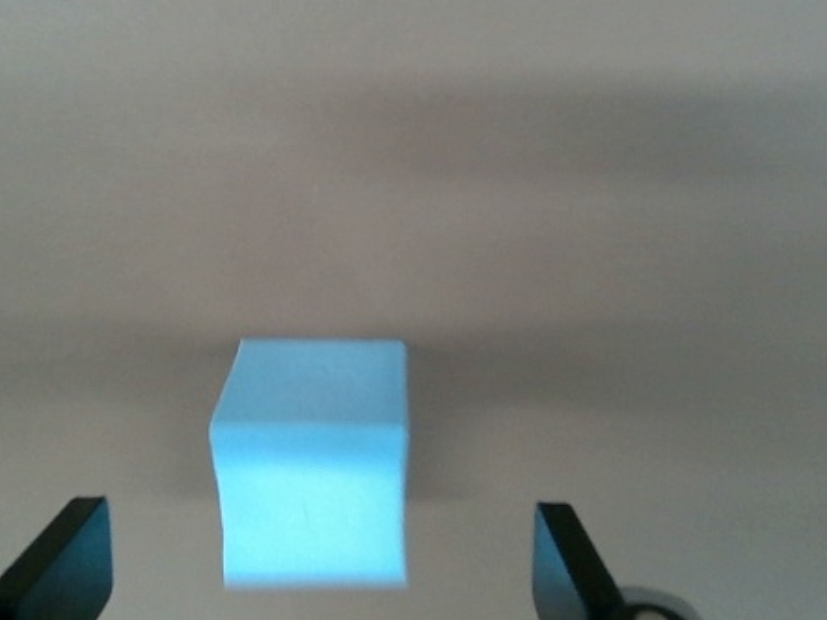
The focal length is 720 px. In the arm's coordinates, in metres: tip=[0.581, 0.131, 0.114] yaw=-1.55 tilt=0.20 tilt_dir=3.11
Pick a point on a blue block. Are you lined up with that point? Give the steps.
Blue block: pixel (308, 425)
Spot straight below the gripper: (348, 318)
Gap right in the image: about -0.011 m
Gap up in the image: about -0.013 m
Image right, in the arm's axes = (cos(yaw), sin(yaw)) = (cos(-1.55), sin(-1.55)) = (0.021, -1.000)
Image up, in the arm's axes = (-sin(yaw), cos(yaw)) = (1.000, 0.021)
Move = gap right * image right + gap up * image up = -0.011 * (0.021, -1.000) + (-0.013) * (1.000, 0.021) = (-0.013, 0.011) m
New position = tip + move = (0.581, 0.131) + (-0.013, 0.011) = (0.568, 0.142) m
Distance to move = sqrt((-0.013)^2 + 0.011^2) = 0.017 m
Lined up (within 0.02 m)? 0.017 < 0.02, so yes
